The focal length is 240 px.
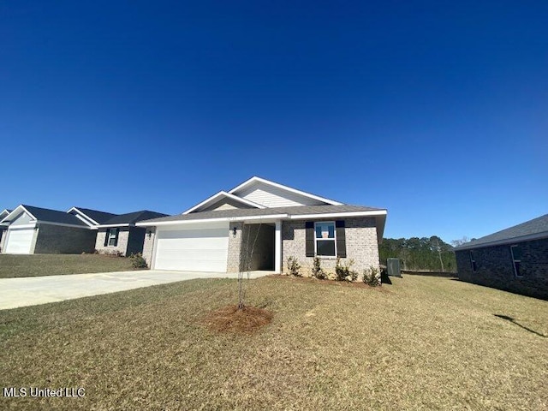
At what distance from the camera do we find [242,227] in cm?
1368

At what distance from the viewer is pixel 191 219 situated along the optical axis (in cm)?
1469

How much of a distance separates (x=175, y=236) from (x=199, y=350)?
41.9 feet

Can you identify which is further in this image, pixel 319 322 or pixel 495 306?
pixel 495 306

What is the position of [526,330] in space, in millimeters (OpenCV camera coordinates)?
(6558, 3262, 6277)

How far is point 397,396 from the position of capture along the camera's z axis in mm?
3164

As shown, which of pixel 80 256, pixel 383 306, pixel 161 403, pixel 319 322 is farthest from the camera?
pixel 80 256

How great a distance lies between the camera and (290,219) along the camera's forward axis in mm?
13047

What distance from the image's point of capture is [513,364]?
425cm

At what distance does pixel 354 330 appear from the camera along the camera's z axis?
5.22 meters

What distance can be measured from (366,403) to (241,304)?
11.8 ft

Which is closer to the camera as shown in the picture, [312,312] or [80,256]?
[312,312]

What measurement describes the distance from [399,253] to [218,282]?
26746 mm

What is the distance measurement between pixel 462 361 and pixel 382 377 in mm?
1840

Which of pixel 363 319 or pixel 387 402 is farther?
pixel 363 319

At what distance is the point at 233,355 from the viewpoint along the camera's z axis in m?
4.01

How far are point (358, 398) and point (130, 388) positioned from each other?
2924 mm

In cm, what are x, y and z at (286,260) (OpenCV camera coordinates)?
(66, 295, 1288)

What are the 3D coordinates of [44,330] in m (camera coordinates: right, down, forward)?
(-4.47, 2.44, 4.70)

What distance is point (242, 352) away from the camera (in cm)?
413

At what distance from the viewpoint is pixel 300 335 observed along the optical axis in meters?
4.84

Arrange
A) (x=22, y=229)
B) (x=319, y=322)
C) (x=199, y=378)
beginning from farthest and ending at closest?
1. (x=22, y=229)
2. (x=319, y=322)
3. (x=199, y=378)

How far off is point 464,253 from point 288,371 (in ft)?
78.9
